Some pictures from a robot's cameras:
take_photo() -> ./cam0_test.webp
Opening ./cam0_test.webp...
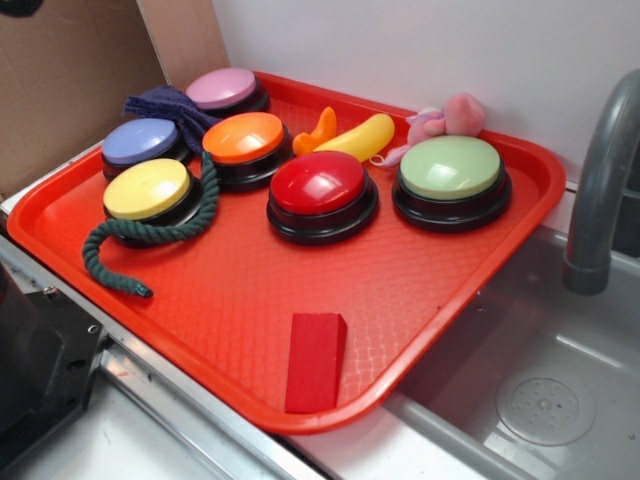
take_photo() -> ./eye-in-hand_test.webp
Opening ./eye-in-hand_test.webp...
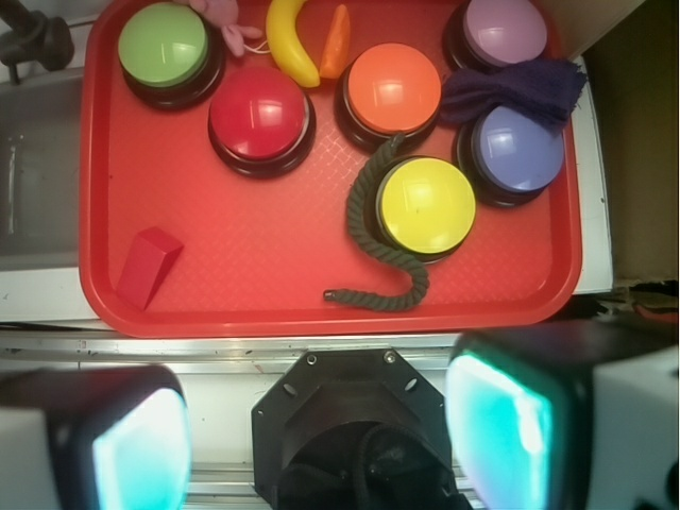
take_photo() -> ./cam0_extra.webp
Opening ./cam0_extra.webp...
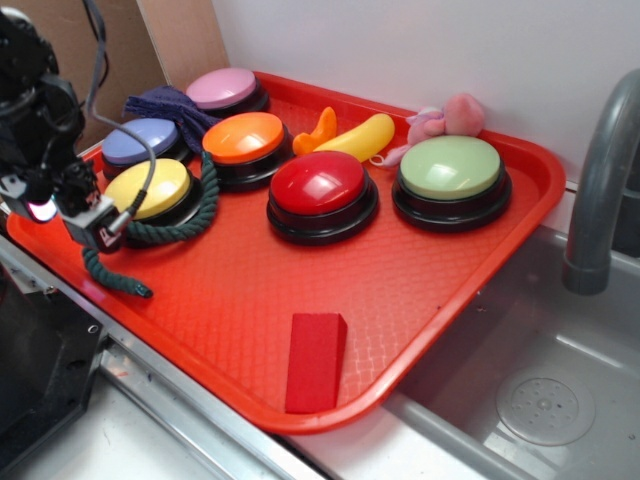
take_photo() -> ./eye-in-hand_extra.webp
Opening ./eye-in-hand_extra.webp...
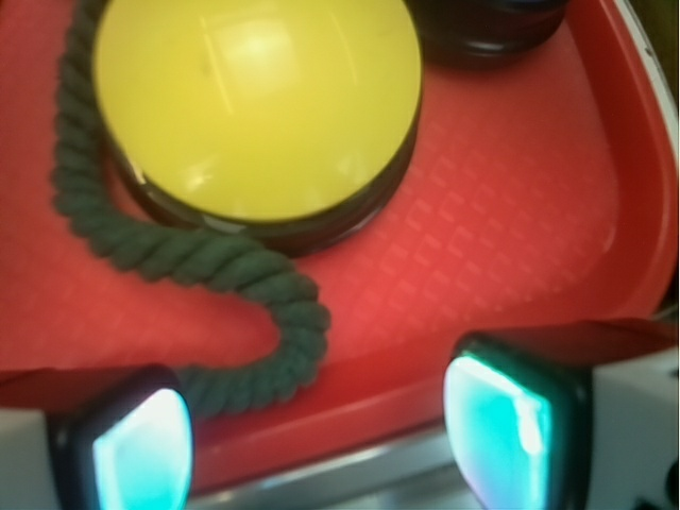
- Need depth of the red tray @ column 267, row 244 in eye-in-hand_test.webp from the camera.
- 29 cm.
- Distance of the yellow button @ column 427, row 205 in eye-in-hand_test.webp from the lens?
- 26 cm.
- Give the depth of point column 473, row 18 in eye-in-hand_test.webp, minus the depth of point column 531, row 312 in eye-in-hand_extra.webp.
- 15 cm.
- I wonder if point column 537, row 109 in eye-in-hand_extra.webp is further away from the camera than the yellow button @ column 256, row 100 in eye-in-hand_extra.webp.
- Yes.
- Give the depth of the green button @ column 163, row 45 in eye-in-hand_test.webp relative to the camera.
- 26 cm.
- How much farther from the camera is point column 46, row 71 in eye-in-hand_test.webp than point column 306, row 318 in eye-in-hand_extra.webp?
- 22 cm.
